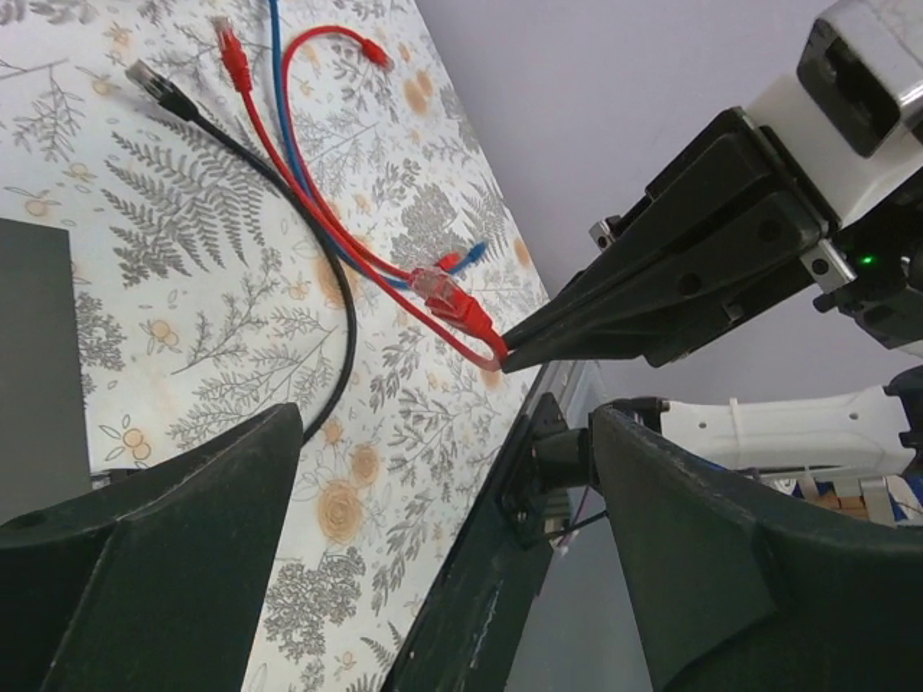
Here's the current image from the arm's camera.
> Check the distance from my fingertips to the red plug @ x=228, y=43.
A) 17.5 cm
B) 35.7 cm
C) 72.9 cm
B)
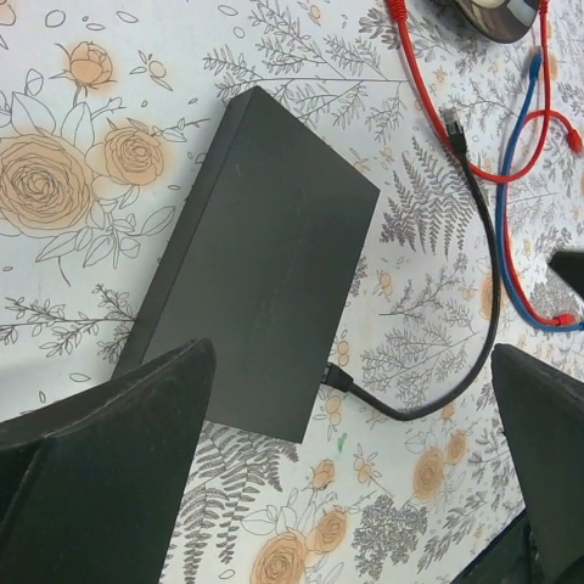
> Check the distance from my fingertips to the black box @ x=256, y=273.
A) 3.4 cm
B) 7.1 cm
C) 10.1 cm
D) 4.9 cm
C)
